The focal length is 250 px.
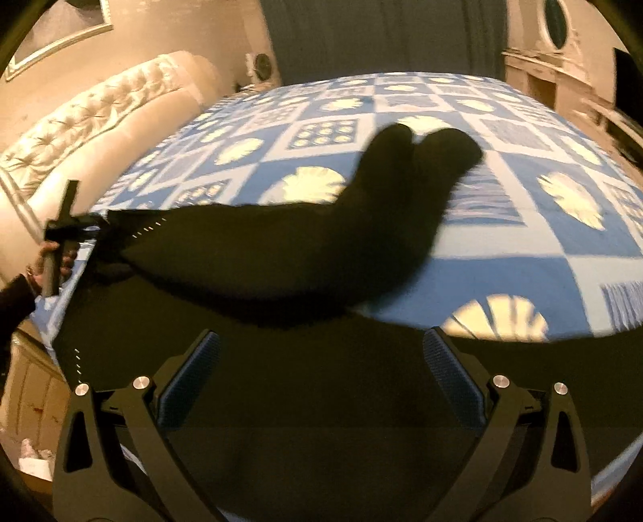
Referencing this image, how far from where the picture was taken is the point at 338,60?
2009 millimetres

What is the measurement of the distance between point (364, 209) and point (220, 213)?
0.707 feet

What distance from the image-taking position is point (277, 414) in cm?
14.7

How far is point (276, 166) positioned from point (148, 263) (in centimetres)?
27.2

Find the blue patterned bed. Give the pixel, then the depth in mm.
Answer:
[523, 241], 198 mm

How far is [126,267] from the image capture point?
0.290 m

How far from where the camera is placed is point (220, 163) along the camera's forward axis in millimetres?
510

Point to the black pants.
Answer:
[281,281]

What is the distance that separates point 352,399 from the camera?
0.478 feet

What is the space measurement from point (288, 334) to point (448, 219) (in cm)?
20.1

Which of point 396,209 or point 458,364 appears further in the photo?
point 396,209

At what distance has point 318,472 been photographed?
11.4 centimetres

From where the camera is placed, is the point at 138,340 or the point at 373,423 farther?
the point at 138,340

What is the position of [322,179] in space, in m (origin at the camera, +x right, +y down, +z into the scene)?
(0.001, -0.116, 0.347)

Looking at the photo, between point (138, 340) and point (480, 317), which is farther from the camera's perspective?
point (138, 340)

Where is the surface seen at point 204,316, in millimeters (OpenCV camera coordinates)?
(-113, 54, 214)

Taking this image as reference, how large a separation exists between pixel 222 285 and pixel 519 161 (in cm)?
46.9

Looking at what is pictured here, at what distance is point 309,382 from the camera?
0.160 m

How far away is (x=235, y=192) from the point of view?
382 millimetres
